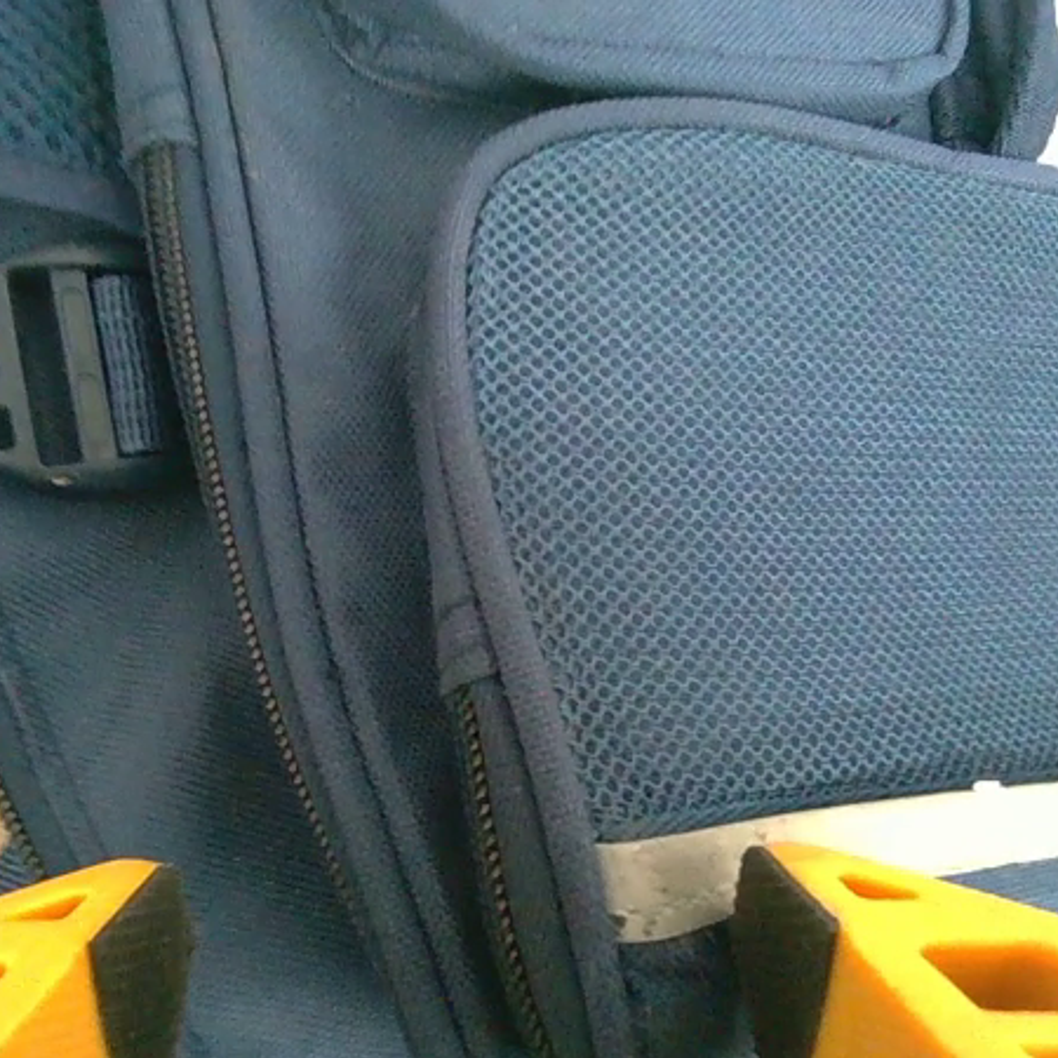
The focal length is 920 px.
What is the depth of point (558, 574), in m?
0.100
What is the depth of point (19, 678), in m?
0.125
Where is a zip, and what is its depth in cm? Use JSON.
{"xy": [158, 165], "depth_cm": 11.2}
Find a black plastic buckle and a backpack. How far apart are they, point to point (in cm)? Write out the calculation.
Black plastic buckle: pixel (43, 377), depth ≈ 12.6 cm
Backpack: pixel (497, 464), depth ≈ 10.1 cm
Difference across the image ≈ 6.3 cm
Depth difference = 12.6 - 10.1 = 2.5 cm
Total distance = √(difference across the image² + depth difference²) = √(6.3² + 2.5²) = 6.8 cm
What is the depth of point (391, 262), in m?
0.122
